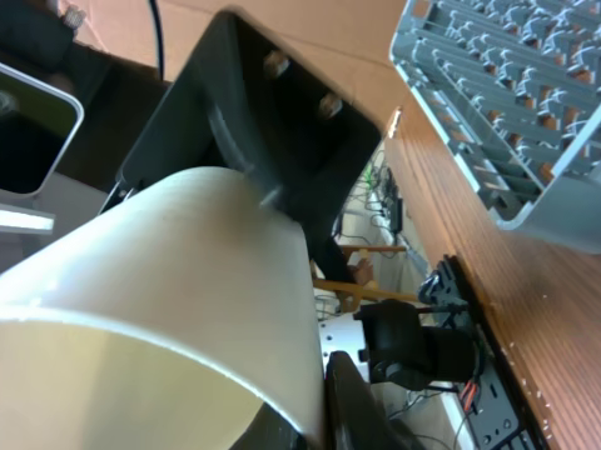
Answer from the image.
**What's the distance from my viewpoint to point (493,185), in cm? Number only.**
40.0

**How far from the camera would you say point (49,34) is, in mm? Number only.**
127

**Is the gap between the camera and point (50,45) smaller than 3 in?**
No.

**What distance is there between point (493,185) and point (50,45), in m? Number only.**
0.385

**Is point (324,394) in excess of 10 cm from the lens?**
No.

